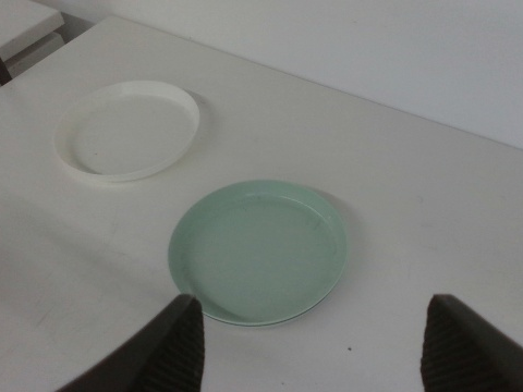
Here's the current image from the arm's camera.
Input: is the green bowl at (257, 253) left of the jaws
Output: yep
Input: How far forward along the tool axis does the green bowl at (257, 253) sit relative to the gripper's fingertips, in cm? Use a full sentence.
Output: The forward distance from the fingertips along the gripper's pointing direction to the green bowl at (257, 253) is 36.5cm.
